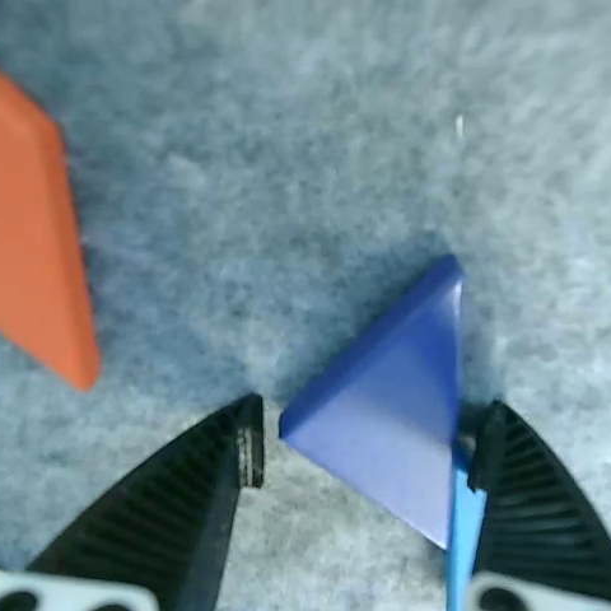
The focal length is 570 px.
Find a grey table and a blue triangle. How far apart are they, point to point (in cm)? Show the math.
Grey table: at (302, 153), depth ≈ 9.7 cm
Blue triangle: at (391, 382), depth ≈ 10.6 cm
Gap across the image ≈ 4.3 cm
Depth gap = 10.6 − 9.7 = 0.9 cm
Total distance = √(gap across the image² + depth gap²) = √(4.3² + 0.9²) = 4.4 cm
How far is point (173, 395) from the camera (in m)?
0.12
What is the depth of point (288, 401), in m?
0.12
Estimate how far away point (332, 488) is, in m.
0.13
